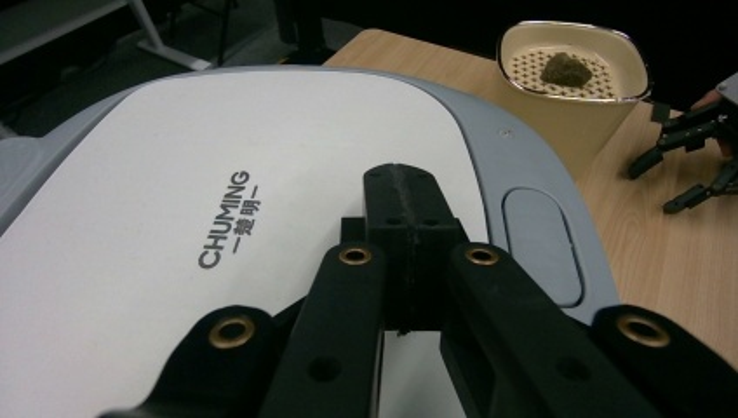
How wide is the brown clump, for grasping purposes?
0.046 metres
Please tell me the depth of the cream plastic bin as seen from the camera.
0.366 metres
